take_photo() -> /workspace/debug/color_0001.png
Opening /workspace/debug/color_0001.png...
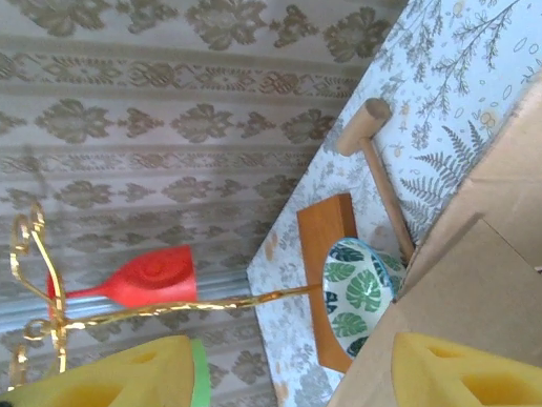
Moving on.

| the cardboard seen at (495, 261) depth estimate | 5.3 in |
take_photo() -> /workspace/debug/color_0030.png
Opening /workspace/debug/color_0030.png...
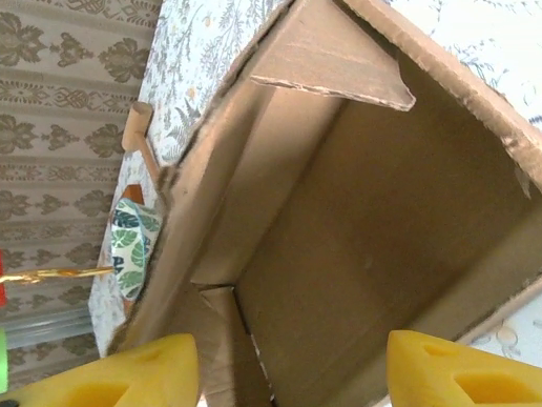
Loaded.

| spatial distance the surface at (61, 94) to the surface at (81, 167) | 5.5 in |
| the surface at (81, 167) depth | 26.6 in |
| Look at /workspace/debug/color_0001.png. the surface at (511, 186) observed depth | 5.3 in |
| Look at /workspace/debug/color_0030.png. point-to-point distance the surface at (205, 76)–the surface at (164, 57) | 4.8 in |
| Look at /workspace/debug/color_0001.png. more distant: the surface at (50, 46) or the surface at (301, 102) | The surface at (301, 102) |
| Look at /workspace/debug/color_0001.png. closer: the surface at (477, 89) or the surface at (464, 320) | The surface at (464, 320) |
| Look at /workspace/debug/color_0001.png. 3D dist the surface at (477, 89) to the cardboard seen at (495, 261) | 8.7 in |
